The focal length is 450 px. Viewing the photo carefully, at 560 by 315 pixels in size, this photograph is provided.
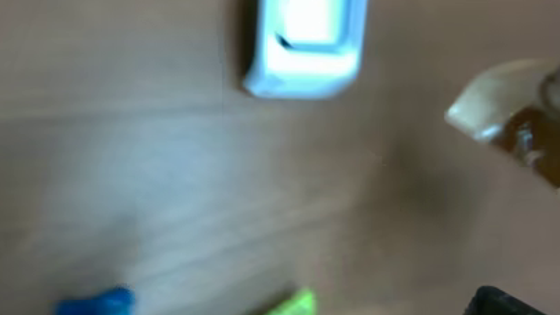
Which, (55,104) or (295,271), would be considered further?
(295,271)

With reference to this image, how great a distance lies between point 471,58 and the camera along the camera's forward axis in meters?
0.539

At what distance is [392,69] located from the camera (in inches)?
19.48

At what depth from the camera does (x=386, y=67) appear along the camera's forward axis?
492 mm

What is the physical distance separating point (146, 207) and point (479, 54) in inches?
16.36

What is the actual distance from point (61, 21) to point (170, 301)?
0.852 ft

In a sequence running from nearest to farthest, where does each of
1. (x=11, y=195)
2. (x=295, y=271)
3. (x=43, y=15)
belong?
(x=11, y=195), (x=43, y=15), (x=295, y=271)

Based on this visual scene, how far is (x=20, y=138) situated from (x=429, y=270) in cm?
41.3

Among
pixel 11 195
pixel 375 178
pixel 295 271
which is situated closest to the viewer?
pixel 11 195

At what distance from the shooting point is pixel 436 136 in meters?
0.507

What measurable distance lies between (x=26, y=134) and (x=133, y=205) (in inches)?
4.13

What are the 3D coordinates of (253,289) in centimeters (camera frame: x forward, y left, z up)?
(40.7, 2.5, -11.9)

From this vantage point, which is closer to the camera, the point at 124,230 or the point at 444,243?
the point at 124,230

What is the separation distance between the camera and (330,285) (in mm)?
438

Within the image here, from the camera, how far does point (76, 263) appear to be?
35.1 centimetres

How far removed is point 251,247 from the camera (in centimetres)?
41.1

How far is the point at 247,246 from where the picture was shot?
16.12 inches

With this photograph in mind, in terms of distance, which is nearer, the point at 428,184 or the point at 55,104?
the point at 55,104

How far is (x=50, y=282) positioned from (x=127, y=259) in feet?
0.207

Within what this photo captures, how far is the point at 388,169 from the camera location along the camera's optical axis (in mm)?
478

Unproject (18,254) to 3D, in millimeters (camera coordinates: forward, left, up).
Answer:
(334, 208, -78)

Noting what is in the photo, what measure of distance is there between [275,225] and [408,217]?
149mm

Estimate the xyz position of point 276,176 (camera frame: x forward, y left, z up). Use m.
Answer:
(0.428, 0.005, -0.018)
